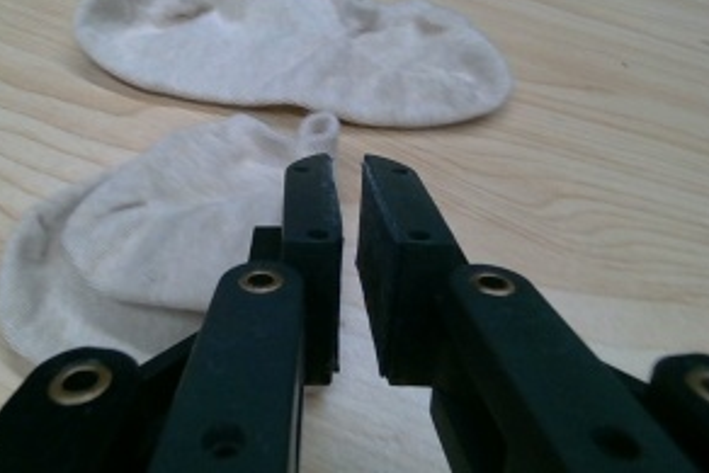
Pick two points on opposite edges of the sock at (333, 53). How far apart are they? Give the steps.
Real size ≈ 17.2 cm
Edges: (79, 11), (510, 83)
Size in the image = sqrt((510 - 79)^2 + (83 - 11)^2) = 437 px
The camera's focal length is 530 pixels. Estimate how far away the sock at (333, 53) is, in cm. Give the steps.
Distance from the camera = focal length * real size / size in the image = 530 * 17.2 / 437 = 20.9 cm
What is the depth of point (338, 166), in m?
0.189
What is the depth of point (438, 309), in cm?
7.1
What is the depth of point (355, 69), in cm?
21.3
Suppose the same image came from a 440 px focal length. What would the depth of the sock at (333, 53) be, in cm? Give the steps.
Distance from the camera = focal length * real size / size in the image = 440 * 17.2 / 437 = 17.3 cm
